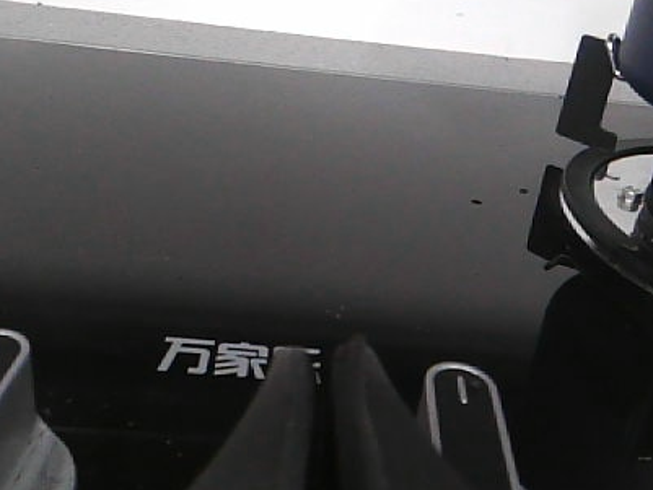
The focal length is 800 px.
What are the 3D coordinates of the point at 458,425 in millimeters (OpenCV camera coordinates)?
(25, 34, 158)

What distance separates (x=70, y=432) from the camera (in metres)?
0.211

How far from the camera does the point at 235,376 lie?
0.772 ft

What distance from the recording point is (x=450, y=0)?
1.771 feet

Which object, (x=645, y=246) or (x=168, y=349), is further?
(x=645, y=246)

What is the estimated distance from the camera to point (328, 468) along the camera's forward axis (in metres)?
0.111

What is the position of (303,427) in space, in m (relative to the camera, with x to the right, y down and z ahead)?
(-0.003, 0.020, 0.091)

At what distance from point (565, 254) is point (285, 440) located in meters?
0.251

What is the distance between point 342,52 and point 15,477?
404 mm

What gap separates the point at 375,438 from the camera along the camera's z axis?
8.9cm

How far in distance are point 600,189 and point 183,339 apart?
0.199 meters

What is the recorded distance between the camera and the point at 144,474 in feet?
0.661

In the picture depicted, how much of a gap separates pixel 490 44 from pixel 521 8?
1.24 inches

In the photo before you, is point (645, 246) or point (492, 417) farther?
point (645, 246)

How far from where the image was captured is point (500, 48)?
556mm

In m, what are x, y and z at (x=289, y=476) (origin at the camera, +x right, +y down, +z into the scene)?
(-0.004, 0.023, 0.081)

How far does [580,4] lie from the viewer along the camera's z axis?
1.774 ft

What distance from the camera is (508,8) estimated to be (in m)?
0.542

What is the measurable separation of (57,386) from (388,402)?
0.152 metres

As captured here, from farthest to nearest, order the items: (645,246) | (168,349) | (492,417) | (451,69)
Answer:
(451,69) → (645,246) → (168,349) → (492,417)

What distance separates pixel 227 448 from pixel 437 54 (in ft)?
1.603

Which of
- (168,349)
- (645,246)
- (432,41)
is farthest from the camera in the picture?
(432,41)

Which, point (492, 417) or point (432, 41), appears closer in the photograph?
point (492, 417)
